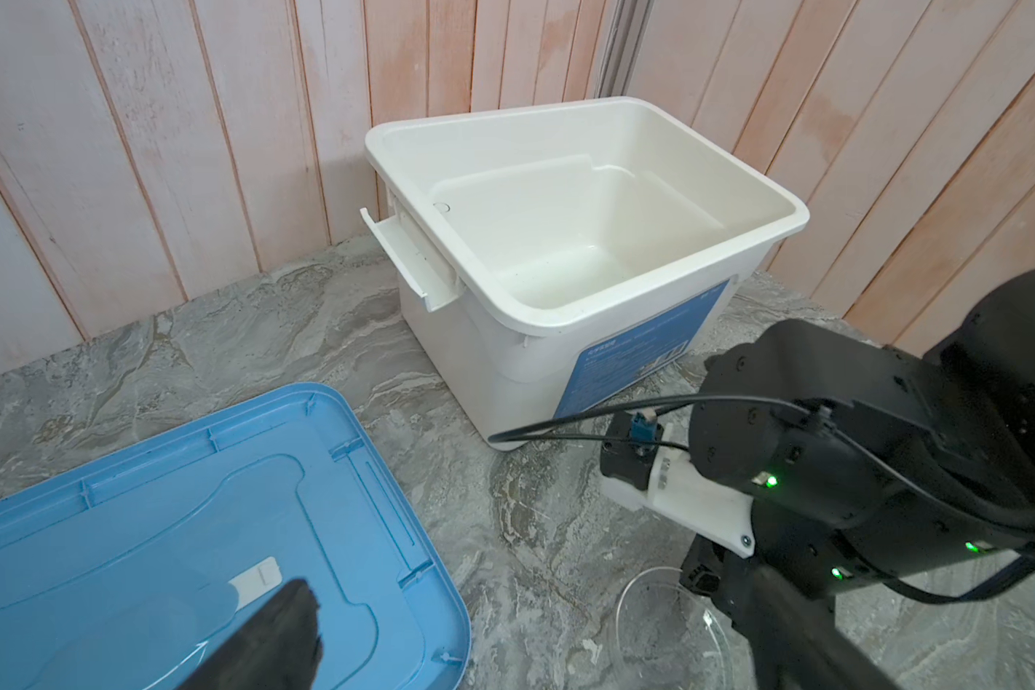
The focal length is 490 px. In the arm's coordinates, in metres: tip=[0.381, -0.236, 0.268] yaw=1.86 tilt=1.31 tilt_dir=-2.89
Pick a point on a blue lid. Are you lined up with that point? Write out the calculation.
Blue lid: pixel (32, 621)
Spot straight below the gripper: below the image
Gap right in the image: about -0.247 m
Gap up in the image: about 0.065 m
Image right, in the arm's axes = (cos(yaw), sin(yaw)) = (cos(1.86), sin(1.86)) = (-0.285, 0.958)
Image up, in the arm's axes = (-sin(yaw), cos(yaw)) = (-0.958, -0.285)
Move = gap right * image right + gap up * image up = -0.247 * (-0.285, 0.958) + 0.065 * (-0.958, -0.285) = (0.008, -0.255) m
New position = tip + move = (0.381, -0.236) + (0.008, -0.255) = (0.389, -0.491) m
Length of the move = sqrt(0.008^2 + (-0.255)^2) = 0.255 m
Lined up (within 0.02 m)? 0.255 >= 0.02, so no
